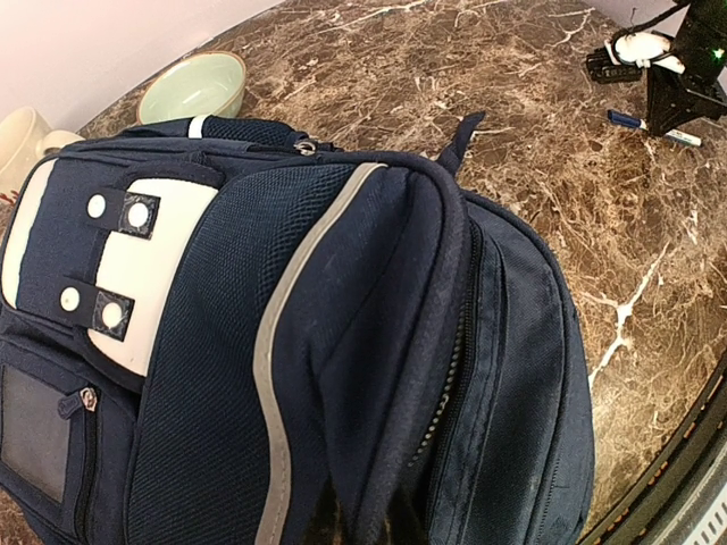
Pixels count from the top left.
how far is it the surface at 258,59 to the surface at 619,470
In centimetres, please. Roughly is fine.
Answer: Approx. 57 centimetres
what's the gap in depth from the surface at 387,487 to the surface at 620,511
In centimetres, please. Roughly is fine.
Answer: Approx. 14 centimetres
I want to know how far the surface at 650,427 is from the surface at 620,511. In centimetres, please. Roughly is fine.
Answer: Approx. 7 centimetres
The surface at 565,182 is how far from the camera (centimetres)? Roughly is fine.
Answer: Approx. 32 centimetres
